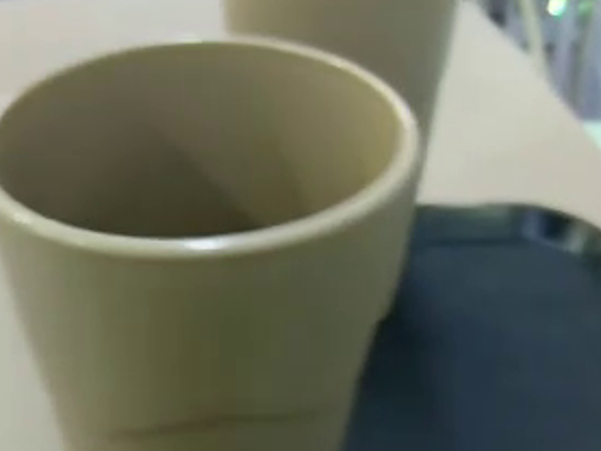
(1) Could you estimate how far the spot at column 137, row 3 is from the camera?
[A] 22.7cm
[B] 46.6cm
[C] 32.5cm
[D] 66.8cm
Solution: D
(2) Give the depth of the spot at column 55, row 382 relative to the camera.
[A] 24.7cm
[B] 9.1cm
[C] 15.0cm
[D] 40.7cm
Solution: C
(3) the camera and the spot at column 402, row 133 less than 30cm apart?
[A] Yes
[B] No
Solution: A
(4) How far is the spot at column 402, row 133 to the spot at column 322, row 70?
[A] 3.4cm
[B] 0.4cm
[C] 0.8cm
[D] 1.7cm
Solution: A
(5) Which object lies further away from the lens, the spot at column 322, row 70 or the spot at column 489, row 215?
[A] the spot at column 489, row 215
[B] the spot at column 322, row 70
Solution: A
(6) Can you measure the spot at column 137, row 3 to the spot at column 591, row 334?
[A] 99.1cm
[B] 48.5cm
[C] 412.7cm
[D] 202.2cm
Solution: B
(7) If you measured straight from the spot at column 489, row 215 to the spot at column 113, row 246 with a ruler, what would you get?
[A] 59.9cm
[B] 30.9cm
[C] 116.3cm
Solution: B
